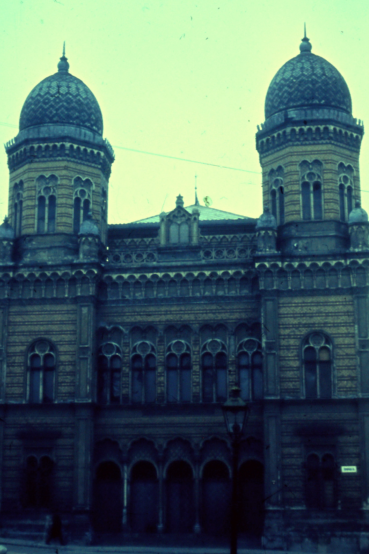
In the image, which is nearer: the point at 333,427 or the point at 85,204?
the point at 333,427

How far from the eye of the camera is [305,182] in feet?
107

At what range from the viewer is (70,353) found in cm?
3089

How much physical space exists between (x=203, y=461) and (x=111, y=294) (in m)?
7.91

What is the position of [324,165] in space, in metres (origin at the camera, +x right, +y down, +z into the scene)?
(5.95, -4.73, 32.54)

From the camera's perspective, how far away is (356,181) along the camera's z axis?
33135mm

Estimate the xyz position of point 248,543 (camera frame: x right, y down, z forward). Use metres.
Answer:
(2.42, 10.00, 28.18)

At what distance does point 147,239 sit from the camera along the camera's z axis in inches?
1303

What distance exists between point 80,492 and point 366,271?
560 inches

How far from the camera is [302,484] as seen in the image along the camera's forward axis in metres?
28.3

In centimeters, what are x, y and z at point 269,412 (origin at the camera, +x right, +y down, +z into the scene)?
(327, 517, 2890)

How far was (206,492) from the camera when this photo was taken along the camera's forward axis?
29875mm

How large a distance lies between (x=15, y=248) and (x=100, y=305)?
15.8ft

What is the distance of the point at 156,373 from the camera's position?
101 feet

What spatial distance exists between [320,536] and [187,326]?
31.6 feet

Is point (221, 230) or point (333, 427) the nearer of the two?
point (333, 427)

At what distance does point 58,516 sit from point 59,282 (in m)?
9.47

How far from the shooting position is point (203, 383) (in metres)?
30.7

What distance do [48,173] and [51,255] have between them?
388 cm

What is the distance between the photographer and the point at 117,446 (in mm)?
30452

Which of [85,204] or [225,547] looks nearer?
[225,547]
